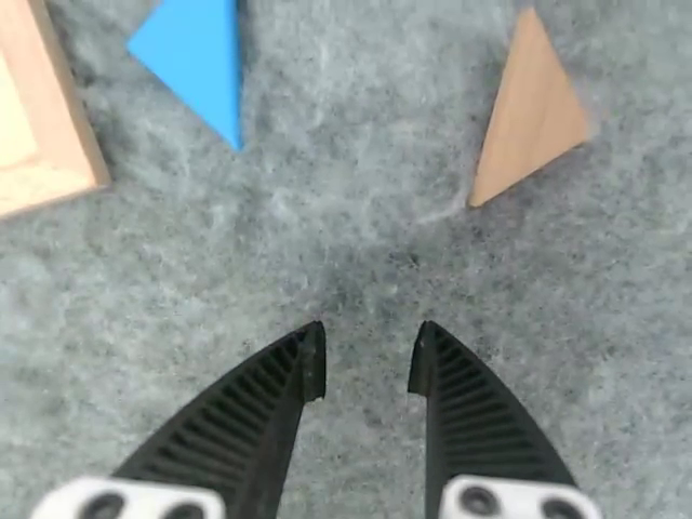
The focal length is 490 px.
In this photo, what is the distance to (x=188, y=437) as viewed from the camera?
87 mm

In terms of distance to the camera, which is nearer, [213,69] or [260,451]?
[260,451]

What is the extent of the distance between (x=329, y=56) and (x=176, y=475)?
0.329ft

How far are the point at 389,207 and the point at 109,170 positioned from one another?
0.073 meters

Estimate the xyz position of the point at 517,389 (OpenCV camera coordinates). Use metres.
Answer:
(0.051, 0.039, 0.143)

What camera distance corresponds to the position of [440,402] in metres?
0.099

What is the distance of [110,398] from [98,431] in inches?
0.40

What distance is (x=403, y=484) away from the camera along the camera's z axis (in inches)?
5.65

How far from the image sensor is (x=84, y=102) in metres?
0.123

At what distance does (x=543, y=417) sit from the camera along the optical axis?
0.144 m

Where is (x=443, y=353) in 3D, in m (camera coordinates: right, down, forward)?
(0.024, 0.023, 0.114)

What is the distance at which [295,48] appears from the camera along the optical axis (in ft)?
0.410

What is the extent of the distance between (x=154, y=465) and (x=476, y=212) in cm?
9.8

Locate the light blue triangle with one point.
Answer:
(195,60)

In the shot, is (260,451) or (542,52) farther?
(542,52)

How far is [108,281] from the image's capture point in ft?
0.424

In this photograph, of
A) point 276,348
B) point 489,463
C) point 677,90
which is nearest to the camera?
point 489,463

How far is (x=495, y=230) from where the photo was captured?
136mm
